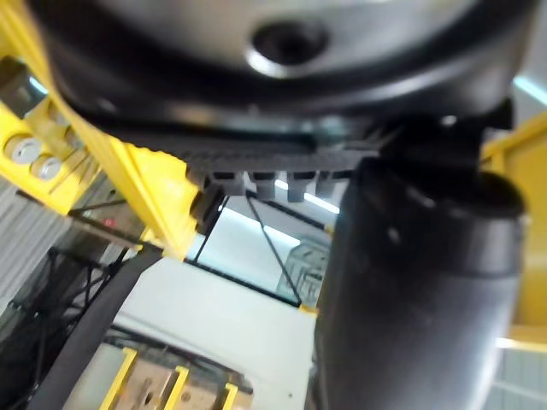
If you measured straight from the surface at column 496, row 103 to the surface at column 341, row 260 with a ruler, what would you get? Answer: 3.9 centimeters
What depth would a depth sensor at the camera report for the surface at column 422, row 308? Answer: 4.2 centimeters
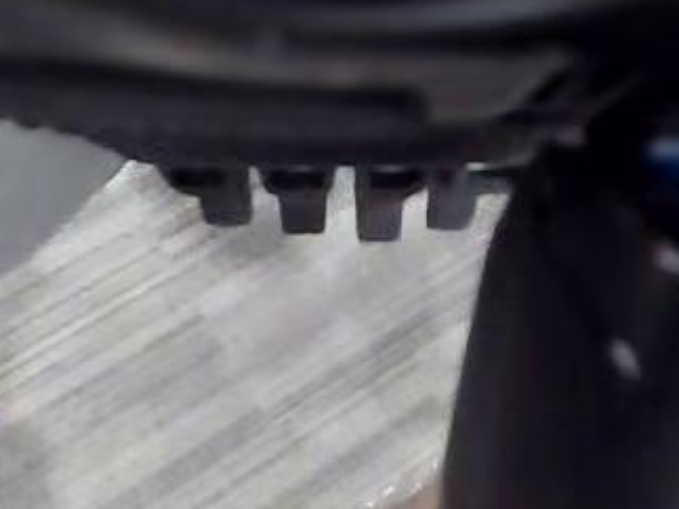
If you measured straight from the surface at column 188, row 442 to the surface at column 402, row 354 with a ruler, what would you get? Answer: 22.9 centimeters
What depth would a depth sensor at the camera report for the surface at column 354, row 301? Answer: 62.4 centimeters
